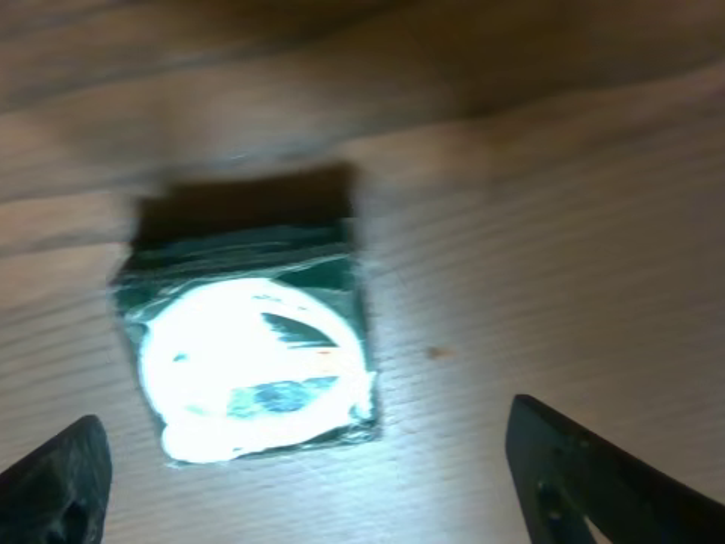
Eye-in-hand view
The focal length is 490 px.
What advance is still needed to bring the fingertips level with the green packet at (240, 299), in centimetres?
2.9
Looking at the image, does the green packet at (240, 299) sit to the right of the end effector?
No.
